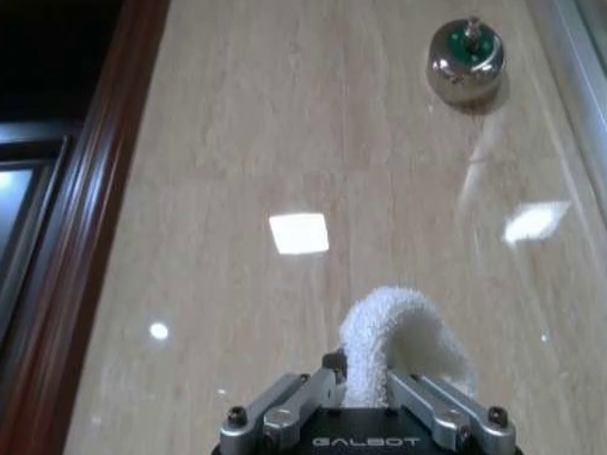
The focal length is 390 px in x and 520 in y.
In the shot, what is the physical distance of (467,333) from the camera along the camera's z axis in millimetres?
318

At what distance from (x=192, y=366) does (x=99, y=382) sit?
80 mm

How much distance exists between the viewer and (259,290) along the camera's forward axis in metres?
0.358

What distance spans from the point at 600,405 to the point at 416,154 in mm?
226

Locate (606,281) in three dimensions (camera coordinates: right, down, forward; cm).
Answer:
(26.4, 3.5, 31.7)

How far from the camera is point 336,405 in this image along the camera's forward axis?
15.8cm

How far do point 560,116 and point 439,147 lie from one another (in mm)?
130

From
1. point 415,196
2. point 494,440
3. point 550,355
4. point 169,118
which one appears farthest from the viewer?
point 169,118

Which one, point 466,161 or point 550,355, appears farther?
point 466,161

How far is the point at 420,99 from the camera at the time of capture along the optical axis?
0.425 m

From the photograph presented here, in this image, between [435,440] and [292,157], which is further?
[292,157]

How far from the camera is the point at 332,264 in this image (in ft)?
1.176

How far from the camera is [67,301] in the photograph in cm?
35.5

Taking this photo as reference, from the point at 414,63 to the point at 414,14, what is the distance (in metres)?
0.065

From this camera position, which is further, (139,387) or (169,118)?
(169,118)

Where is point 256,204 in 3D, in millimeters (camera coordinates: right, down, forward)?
(-46, -17, 397)

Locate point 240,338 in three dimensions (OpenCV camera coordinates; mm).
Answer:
(-53, 72, 343)

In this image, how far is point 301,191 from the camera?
39.6cm

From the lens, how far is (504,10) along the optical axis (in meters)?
0.462

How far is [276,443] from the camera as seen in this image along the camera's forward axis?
0.124 meters

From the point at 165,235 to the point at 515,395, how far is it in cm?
33.2

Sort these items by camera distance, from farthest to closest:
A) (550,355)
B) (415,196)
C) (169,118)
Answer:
1. (169,118)
2. (415,196)
3. (550,355)

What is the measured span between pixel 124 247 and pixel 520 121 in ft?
1.353
